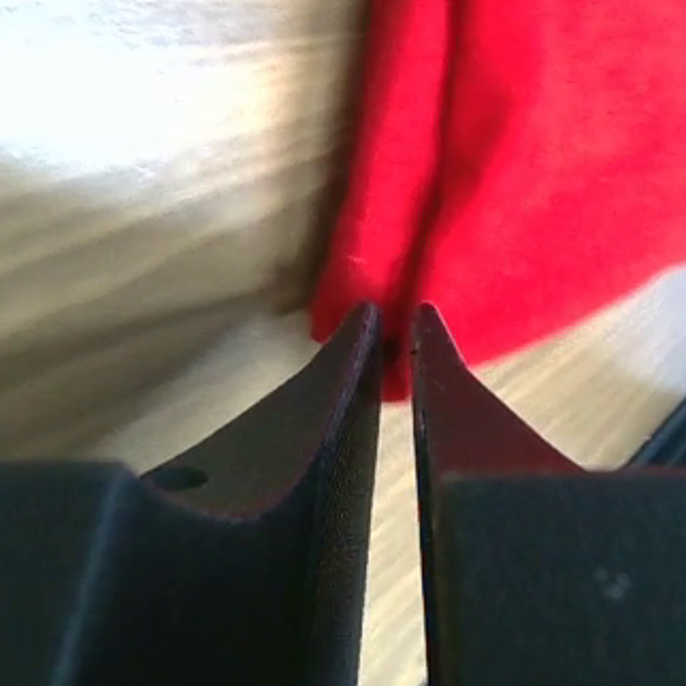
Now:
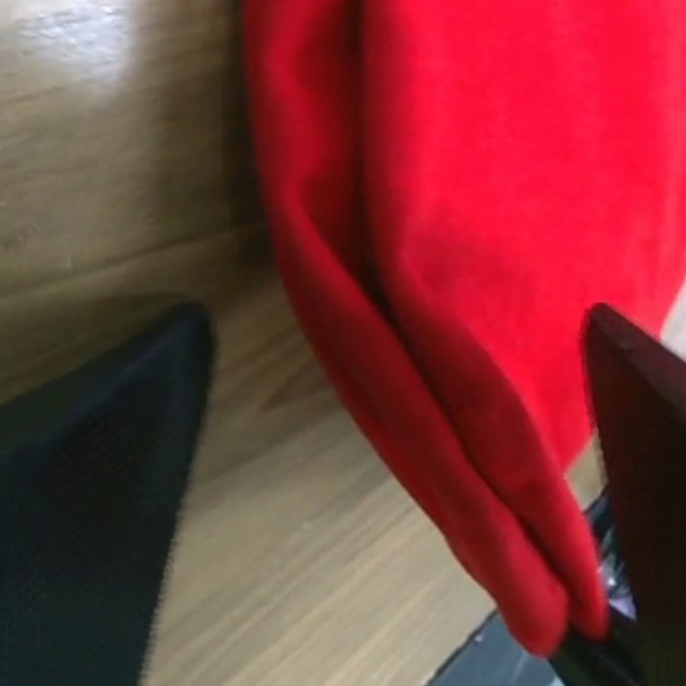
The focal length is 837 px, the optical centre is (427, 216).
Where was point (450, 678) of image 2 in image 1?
hidden
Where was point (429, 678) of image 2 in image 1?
hidden
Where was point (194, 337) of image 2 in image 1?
on the gripper
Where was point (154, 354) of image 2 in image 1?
on the gripper
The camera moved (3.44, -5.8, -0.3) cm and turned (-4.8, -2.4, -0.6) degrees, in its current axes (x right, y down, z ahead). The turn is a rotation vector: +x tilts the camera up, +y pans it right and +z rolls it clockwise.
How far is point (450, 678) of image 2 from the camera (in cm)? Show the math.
In image 1: hidden, so can't triangulate
Estimated depth ≈ 33.6 cm
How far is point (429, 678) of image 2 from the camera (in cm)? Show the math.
In image 1: hidden, so can't triangulate
Estimated depth ≈ 32.1 cm
